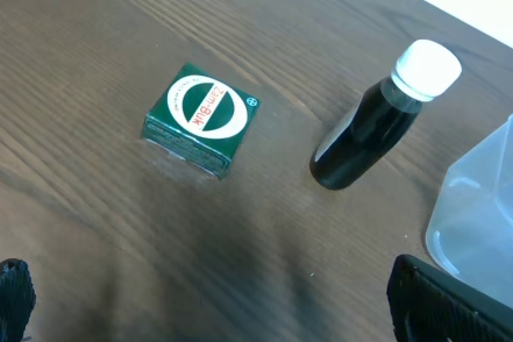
Horizontal move in the image needed to bring the small green box located at column 200, row 115 to the container located at column 499, row 223: right.
Seen from the camera, the offset of the container located at column 499, row 223 from the dark bottle located at column 370, row 128 is 6.9 cm right, 5.6 cm down and 1.6 cm back.
The position of the white cap located at column 427, row 69, relative to the small green box located at column 200, row 115 in the camera's left/right, up/down and forward/back directions, is 12.3 cm right, 2.1 cm up and 4.9 cm back.
